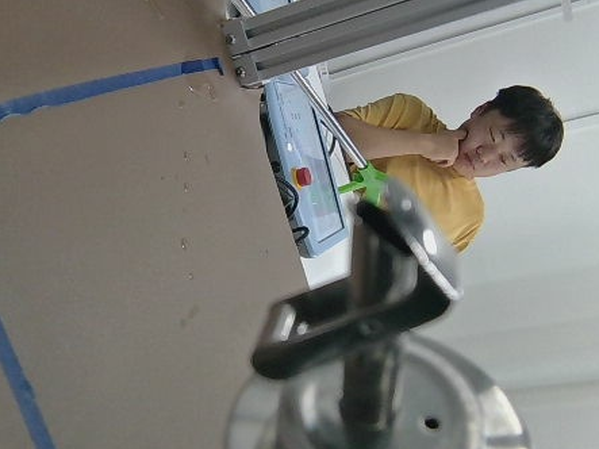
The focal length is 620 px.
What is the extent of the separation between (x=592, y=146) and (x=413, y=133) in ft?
3.92

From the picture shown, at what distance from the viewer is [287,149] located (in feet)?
3.07

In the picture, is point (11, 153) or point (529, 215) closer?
point (11, 153)

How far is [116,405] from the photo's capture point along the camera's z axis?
0.37 m

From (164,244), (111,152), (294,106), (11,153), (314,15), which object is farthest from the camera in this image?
(294,106)

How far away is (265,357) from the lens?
0.598 ft

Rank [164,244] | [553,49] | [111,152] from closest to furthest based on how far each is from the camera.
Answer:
[111,152]
[164,244]
[553,49]

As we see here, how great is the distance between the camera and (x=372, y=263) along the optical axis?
161mm

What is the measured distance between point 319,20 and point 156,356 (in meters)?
0.34

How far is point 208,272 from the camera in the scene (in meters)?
0.50

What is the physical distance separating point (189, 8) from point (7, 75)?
0.851 ft

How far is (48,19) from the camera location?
1.218 feet

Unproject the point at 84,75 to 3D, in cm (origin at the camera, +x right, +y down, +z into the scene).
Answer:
(-13.7, -9.5, 39.5)

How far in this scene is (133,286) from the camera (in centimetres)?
40.1

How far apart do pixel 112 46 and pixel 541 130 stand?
120.6 cm

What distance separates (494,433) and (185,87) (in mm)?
413

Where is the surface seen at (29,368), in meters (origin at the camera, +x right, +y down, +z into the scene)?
(-0.132, 0.070, 0.310)

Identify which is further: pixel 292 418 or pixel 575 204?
pixel 575 204

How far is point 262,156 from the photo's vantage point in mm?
646

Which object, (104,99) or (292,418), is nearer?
(292,418)

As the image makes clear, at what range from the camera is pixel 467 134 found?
154.1cm

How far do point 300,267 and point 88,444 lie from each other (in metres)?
0.37

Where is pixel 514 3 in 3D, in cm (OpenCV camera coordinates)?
(18.4, -19.0, 52.6)
